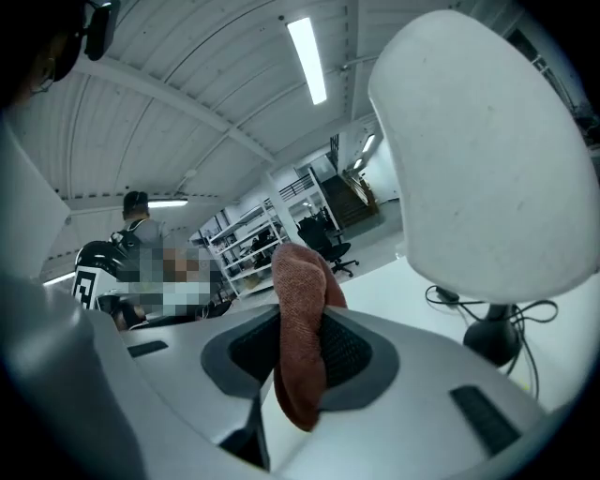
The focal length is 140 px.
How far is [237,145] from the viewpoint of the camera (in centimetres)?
216.3

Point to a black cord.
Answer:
(442, 298)

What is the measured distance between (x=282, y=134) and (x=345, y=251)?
253.1cm

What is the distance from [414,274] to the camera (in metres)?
0.365

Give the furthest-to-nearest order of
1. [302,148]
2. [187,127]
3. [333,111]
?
[302,148] → [333,111] → [187,127]

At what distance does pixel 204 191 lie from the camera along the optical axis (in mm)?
2943

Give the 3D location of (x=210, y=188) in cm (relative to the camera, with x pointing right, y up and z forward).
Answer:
(-216.9, 114.1, 297.0)

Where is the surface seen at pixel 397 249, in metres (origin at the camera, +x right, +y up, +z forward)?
(1.608, -0.226, 2.098)

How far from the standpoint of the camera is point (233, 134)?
1.685 metres

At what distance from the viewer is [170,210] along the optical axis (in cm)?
262.7

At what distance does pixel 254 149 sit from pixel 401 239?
3.155 m

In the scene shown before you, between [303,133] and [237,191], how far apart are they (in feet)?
7.073

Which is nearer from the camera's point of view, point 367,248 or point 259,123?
point 259,123

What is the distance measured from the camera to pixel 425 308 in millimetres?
239

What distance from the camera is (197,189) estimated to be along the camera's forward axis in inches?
105.99

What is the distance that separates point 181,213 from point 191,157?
196.6cm

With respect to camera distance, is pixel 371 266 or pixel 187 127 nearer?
pixel 187 127

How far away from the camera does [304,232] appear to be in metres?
2.440
